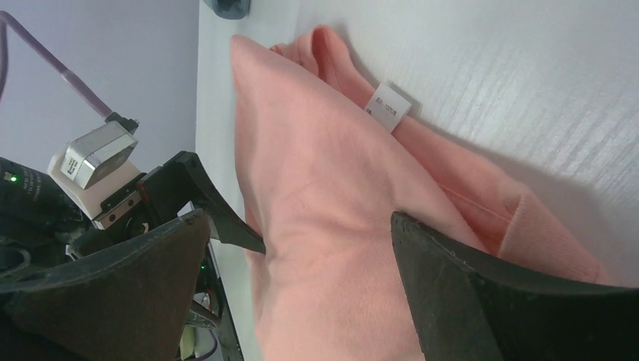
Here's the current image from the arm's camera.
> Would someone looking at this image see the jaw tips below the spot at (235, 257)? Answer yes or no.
no
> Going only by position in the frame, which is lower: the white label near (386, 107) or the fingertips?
the fingertips
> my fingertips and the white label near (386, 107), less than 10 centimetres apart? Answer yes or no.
yes
